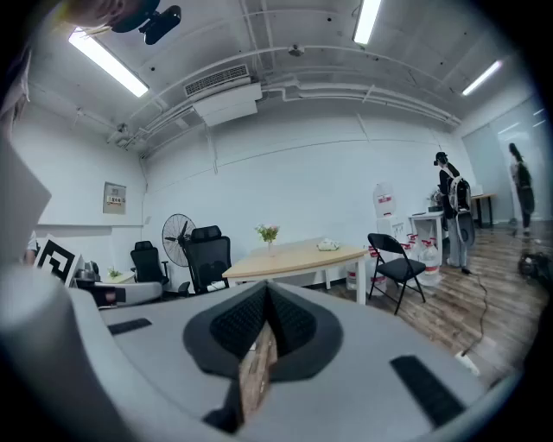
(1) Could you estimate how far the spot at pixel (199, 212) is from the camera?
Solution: I'd say 190.9 centimetres.
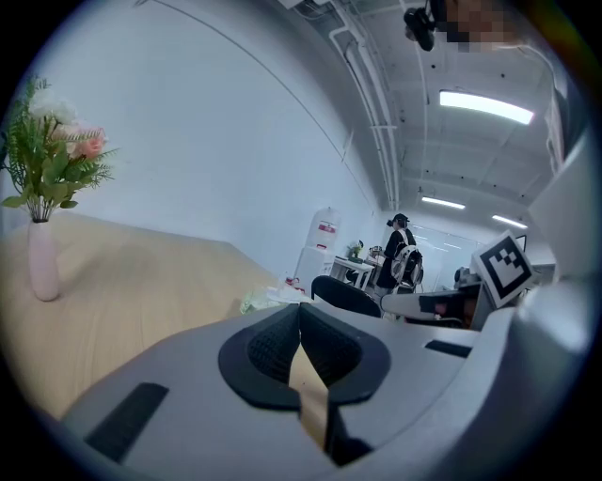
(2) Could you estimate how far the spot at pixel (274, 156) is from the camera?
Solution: I'd say 100.0 centimetres.
